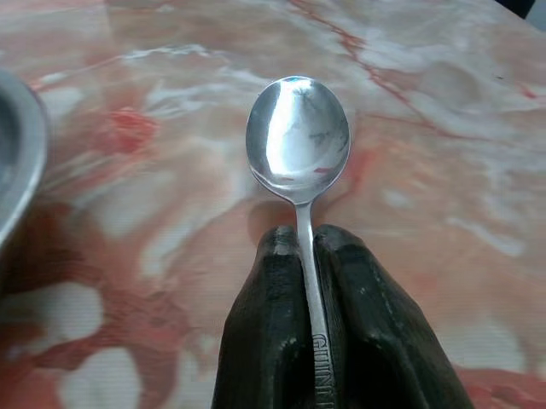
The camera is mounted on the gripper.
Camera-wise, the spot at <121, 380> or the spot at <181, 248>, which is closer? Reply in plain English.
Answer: Looks like the spot at <121, 380>.
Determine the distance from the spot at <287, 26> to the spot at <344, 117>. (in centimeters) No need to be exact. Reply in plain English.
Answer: Approximately 20 cm.
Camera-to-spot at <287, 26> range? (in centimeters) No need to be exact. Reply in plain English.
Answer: Maybe 30 cm.
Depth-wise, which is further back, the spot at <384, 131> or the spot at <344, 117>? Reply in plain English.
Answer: The spot at <384, 131> is further away.
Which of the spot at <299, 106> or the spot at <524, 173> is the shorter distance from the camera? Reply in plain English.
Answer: The spot at <299, 106>, I think.
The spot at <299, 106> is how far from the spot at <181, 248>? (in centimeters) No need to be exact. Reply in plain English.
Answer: About 7 cm, straight-line.
